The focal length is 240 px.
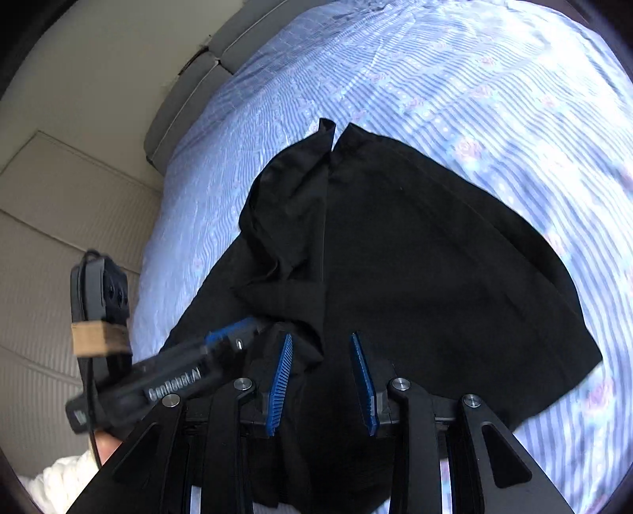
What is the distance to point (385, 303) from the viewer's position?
0.14 m

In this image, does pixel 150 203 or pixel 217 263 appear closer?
pixel 217 263

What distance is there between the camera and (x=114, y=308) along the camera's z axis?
0.368 ft

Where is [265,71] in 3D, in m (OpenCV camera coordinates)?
(-0.211, -0.759, 0.660)

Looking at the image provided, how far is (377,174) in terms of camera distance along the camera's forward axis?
0.560 ft

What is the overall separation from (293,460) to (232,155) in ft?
1.66

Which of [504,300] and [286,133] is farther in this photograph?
[286,133]

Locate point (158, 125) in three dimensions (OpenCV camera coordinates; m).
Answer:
(-1.136, -1.024, 1.163)

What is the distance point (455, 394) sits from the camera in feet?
0.31

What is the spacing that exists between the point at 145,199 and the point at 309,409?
7.756ft

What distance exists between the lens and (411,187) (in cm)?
14.8

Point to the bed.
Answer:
(495, 80)

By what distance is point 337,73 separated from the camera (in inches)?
11.33

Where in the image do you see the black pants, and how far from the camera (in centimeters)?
[436,269], 12.2 centimeters

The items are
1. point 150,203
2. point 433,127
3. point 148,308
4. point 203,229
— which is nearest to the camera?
point 433,127

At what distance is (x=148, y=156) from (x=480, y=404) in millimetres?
2069

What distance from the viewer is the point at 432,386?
4.11 inches

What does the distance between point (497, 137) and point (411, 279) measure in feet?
0.39

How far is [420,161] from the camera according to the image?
14.8 cm
